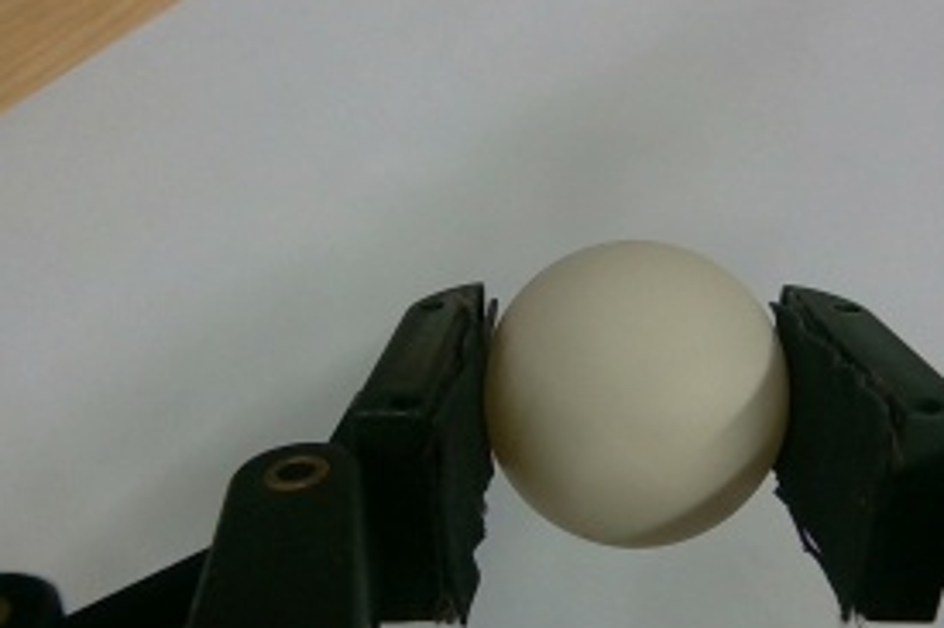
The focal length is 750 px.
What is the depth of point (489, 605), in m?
0.207
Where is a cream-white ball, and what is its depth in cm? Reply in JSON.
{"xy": [636, 392], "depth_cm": 8.6}
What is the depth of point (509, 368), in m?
0.093
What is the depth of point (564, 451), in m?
0.088
